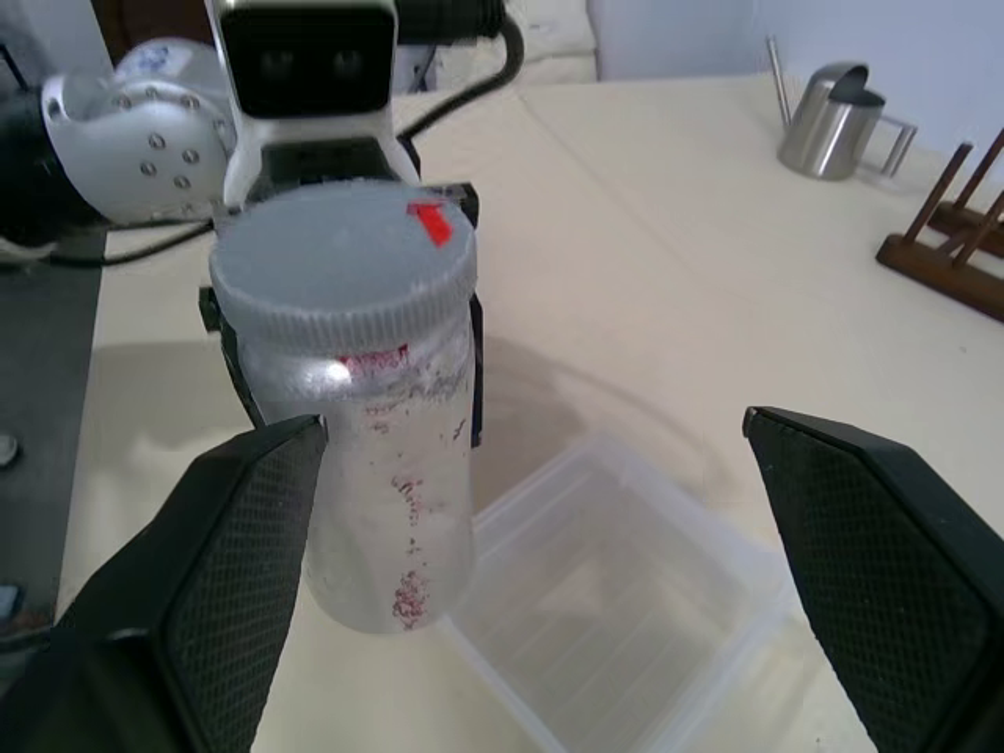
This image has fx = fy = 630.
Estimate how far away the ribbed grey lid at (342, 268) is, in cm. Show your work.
Physical size: about 4.5 cm
Edge pixels: (213, 280), (474, 257)
Apparent size = sqrt((474 - 213)^2 + (280 - 257)^2) = 262 px
Depth = focal length * physical size / apparent size = 630 * 4.5 / 262 = 10.8 cm
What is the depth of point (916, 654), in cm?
6.4
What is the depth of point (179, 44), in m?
0.238
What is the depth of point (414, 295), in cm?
10.3
